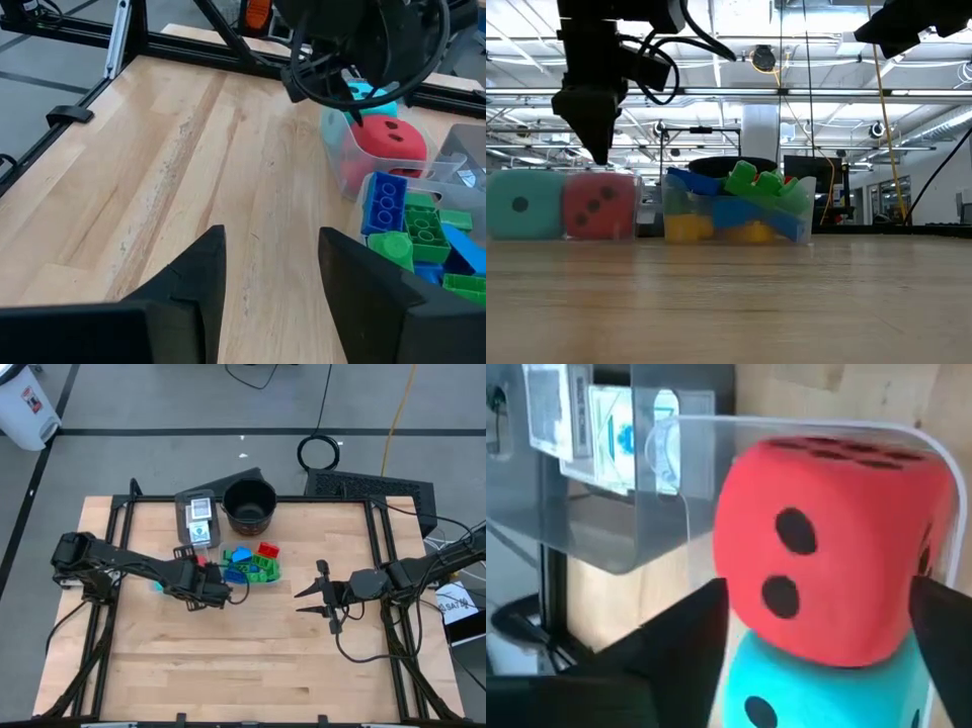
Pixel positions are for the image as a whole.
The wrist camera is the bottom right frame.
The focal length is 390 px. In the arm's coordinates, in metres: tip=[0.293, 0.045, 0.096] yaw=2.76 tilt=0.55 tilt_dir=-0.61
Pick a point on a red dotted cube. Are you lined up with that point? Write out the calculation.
Red dotted cube: at (838, 561)
Where the gripper would land: (845, 566)
Error right in the image ≈ -0.003 m
Error up in the image ≈ 0.001 m
Image right, in the arm's axes = (cos(yaw), sin(yaw)) = (cos(2.76), sin(2.76)) = (-0.928, 0.372)
Image up, in the arm's axes = (-sin(yaw), cos(yaw)) = (-0.372, -0.928)
Move = error right × image right + error up × image up = -0.003 × (-0.928, 0.372) + 0.001 × (-0.372, -0.928) = (0.002, -0.002) m
New position = tip + move = (0.293, 0.045) + (0.002, -0.002) = (0.295, 0.043) m
Length of the move = √(0.002² + (-0.002)²) = 0.003 m
Lined up (within 0.02 m)? 0.003 < 0.02, so yes
